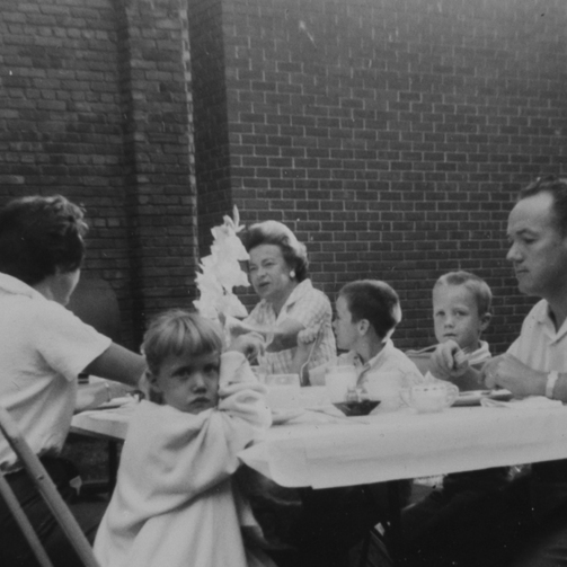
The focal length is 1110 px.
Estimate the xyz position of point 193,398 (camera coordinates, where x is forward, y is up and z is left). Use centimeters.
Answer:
(293, -30, 24)

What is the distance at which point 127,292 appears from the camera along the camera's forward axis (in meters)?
9.20

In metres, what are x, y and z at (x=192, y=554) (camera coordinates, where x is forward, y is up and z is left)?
(2.73, -0.67, 0.23)

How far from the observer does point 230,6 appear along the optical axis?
875 centimetres

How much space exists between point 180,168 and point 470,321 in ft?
16.5

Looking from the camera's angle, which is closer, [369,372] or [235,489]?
[235,489]

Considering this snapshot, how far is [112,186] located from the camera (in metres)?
9.10

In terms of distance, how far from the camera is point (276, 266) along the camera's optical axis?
5737 millimetres

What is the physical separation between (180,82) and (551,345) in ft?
19.8

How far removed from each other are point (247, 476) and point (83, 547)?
501mm

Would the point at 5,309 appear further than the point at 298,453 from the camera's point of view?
Yes

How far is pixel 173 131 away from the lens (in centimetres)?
909

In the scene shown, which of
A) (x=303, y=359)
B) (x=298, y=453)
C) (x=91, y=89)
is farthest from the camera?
(x=91, y=89)

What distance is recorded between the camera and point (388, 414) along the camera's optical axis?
3272 mm

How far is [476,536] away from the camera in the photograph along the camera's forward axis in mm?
3737

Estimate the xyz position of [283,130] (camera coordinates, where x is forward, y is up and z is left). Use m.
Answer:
(9.01, 1.23, 0.00)

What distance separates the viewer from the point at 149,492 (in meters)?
2.78

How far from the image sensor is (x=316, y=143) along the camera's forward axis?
914 centimetres

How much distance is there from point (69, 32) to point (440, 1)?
3.14 metres

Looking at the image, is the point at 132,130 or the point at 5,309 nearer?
the point at 5,309

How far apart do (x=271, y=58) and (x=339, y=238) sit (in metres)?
1.56

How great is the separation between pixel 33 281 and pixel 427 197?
6476 millimetres

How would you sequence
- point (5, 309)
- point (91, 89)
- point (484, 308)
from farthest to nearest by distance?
1. point (91, 89)
2. point (484, 308)
3. point (5, 309)
